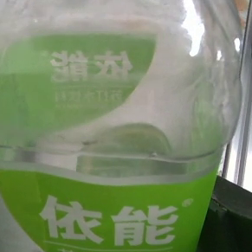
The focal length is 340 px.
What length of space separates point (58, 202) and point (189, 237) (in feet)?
0.107

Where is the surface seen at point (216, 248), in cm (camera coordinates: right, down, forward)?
(2.0, 2.8, 8.1)

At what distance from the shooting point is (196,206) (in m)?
0.079

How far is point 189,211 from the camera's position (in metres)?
0.078

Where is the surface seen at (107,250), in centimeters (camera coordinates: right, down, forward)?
(-0.4, 2.8, 7.8)

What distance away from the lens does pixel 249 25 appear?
503mm

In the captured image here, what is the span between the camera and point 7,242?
8.1 cm

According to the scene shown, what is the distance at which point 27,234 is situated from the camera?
0.078m

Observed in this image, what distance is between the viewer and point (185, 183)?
0.073m

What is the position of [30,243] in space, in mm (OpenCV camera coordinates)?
(-22, 27, 79)

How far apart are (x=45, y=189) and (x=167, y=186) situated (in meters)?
0.025

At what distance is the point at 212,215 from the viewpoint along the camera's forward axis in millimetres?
82

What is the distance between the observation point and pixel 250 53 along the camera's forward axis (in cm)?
48.1

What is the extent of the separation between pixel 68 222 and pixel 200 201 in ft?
0.098

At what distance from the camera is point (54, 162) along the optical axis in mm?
69

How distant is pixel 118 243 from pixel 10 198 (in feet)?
0.085
